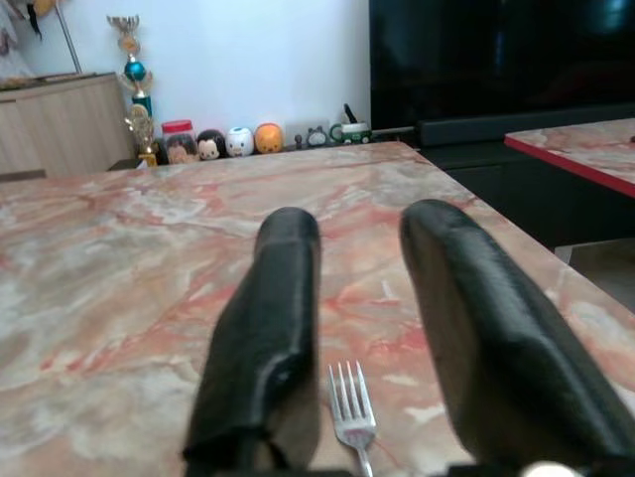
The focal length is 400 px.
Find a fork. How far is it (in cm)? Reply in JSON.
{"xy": [355, 426], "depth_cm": 23.3}
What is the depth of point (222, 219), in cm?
54.7
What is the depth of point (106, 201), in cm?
66.3
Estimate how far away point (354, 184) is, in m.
0.636
